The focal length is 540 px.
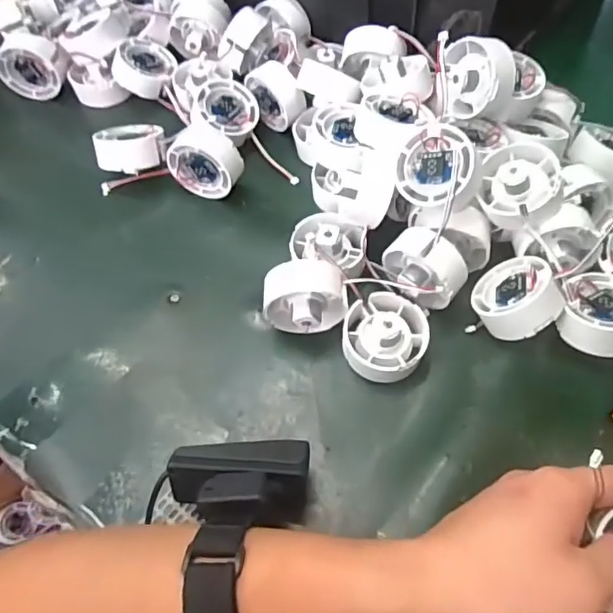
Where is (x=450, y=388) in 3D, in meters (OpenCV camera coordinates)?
(0.092, 0.051, 0.345)

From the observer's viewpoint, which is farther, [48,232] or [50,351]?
[48,232]

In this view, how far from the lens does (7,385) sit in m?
0.368

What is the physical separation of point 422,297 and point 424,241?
4.3 cm

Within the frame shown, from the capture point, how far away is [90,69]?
1.623ft

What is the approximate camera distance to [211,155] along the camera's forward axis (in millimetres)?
403

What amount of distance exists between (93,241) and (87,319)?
0.071m

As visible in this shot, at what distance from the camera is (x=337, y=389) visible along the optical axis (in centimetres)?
35.5

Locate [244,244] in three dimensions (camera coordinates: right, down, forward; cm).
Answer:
(-4.8, -4.9, 42.2)

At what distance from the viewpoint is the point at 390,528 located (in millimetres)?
305

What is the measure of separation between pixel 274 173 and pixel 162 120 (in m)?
0.138

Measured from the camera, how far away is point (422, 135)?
34.4 cm

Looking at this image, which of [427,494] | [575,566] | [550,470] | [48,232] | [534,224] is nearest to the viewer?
[575,566]

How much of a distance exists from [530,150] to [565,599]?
0.851 ft

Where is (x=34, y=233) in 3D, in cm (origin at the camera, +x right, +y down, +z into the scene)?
(-21.5, -5.9, 44.3)

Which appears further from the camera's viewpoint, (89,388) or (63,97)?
(63,97)

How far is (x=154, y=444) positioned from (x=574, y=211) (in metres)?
0.307

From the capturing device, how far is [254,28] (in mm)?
465

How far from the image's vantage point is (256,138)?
0.463 meters

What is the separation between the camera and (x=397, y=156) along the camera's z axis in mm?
355

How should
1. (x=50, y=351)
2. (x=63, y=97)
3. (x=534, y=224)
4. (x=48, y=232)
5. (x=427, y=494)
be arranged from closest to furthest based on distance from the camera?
(x=427, y=494) < (x=534, y=224) < (x=50, y=351) < (x=48, y=232) < (x=63, y=97)

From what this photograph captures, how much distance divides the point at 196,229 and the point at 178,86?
0.151m

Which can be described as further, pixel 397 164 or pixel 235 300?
pixel 235 300
